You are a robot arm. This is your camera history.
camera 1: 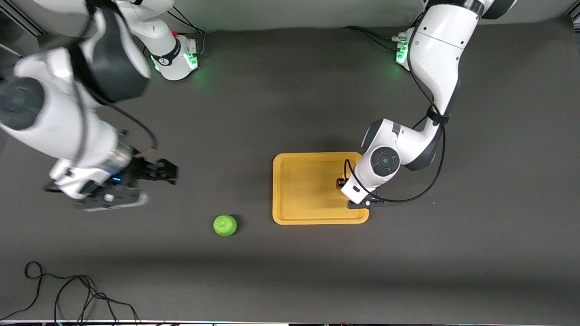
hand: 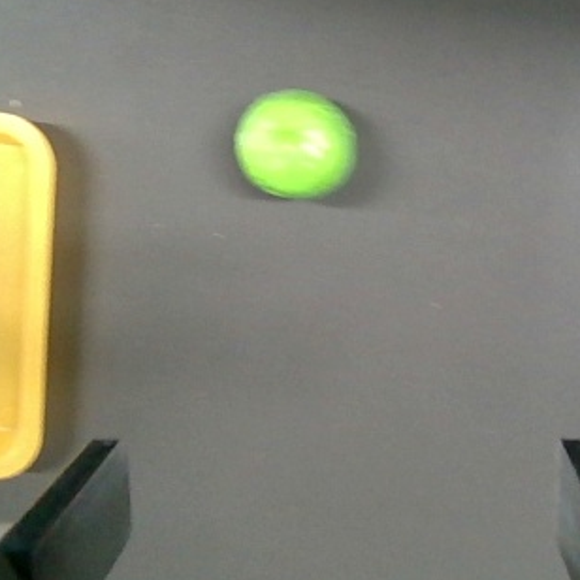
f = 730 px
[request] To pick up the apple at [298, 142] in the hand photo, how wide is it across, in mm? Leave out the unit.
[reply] 79
